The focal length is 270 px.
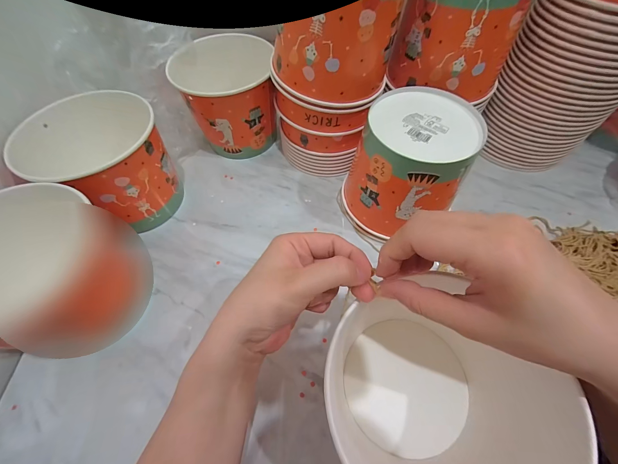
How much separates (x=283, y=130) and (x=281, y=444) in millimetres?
419

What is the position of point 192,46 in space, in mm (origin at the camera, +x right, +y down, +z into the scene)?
(-184, -292, 421)

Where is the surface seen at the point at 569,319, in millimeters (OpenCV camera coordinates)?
(126, 42, 130)

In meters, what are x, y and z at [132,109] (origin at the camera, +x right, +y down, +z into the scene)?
(-0.273, -0.189, 0.412)

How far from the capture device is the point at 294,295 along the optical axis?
0.18m

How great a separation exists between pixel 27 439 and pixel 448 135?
559mm

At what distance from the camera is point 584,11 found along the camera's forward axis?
11.70 inches

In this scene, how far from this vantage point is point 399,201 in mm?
324

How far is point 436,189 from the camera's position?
305 millimetres

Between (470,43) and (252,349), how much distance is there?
40.0 cm

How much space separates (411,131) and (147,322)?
0.40 m

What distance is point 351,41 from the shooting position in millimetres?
290

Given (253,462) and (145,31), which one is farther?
(145,31)

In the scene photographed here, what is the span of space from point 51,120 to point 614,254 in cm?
76.3

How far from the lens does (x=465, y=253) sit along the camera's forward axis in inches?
5.54

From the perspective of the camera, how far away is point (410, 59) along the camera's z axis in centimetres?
35.6

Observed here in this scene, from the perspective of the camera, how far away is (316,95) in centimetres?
33.9

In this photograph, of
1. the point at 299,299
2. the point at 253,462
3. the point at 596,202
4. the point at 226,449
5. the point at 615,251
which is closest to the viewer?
the point at 299,299

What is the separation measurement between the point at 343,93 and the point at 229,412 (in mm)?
354

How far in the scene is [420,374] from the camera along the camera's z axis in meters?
0.29

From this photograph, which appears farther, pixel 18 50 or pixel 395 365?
pixel 18 50

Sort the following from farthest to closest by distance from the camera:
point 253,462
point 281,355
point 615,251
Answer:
1. point 615,251
2. point 281,355
3. point 253,462
